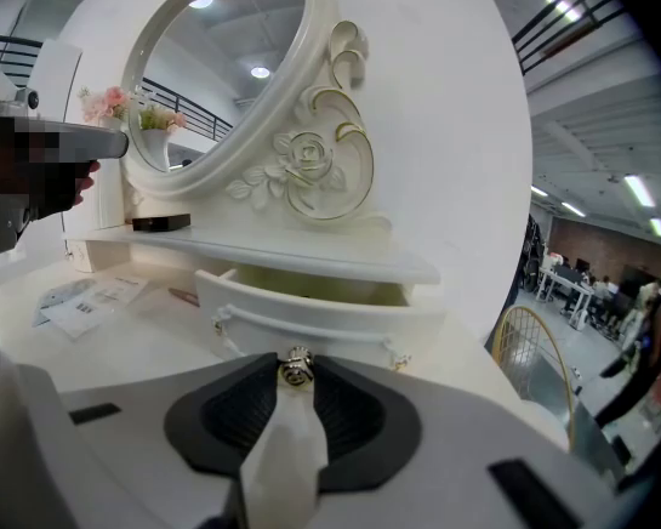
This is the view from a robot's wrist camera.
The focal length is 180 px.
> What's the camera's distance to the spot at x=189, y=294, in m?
0.196 m
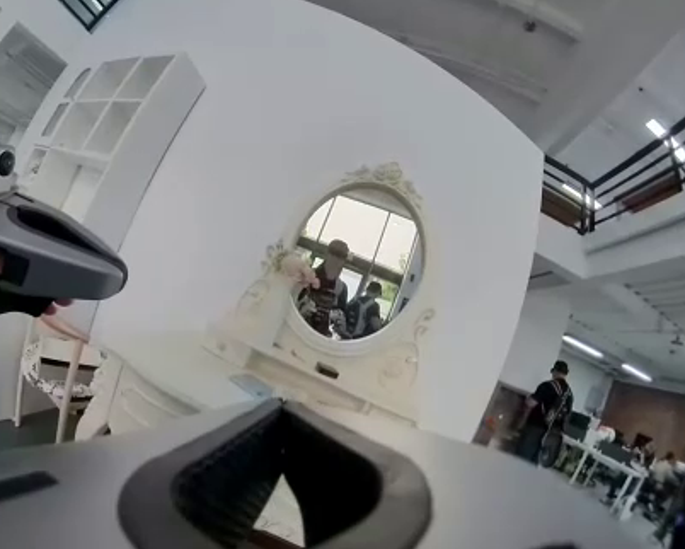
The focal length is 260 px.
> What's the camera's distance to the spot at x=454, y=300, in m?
0.877 m
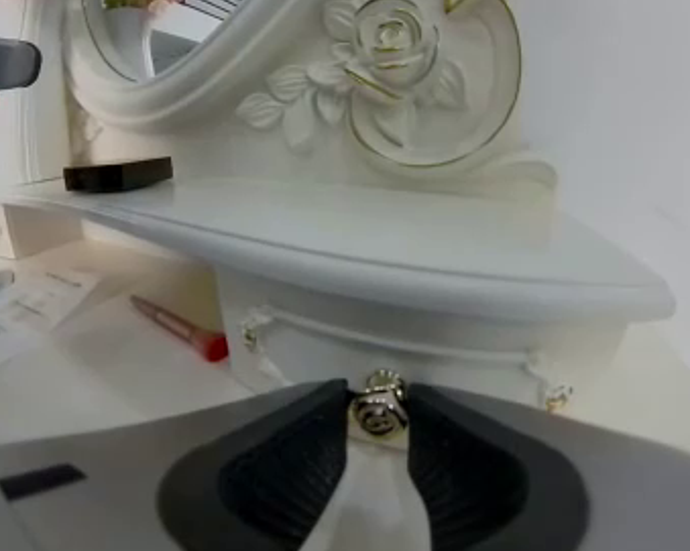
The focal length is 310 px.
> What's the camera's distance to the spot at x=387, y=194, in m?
0.192 m
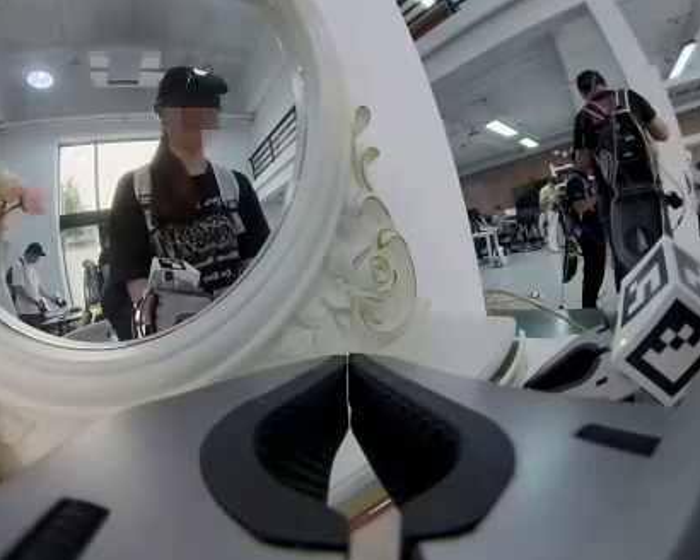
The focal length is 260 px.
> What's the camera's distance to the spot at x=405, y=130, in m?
0.414 m
